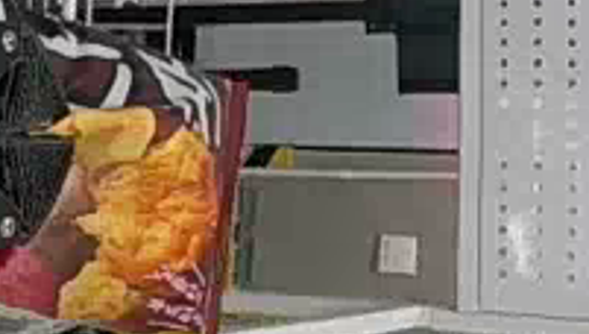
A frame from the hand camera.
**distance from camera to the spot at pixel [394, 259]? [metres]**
Around 2.13m.

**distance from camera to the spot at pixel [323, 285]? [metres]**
Around 2.18m.

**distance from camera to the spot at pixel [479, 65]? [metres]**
Around 0.52m.

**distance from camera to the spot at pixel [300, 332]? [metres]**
Around 0.40m.

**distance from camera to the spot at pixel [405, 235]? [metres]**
Around 2.13m.

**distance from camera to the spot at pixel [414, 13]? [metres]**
Around 1.42m.

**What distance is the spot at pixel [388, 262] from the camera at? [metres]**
About 2.14m.

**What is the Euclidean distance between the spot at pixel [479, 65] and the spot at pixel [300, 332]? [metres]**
Roughly 0.26m.

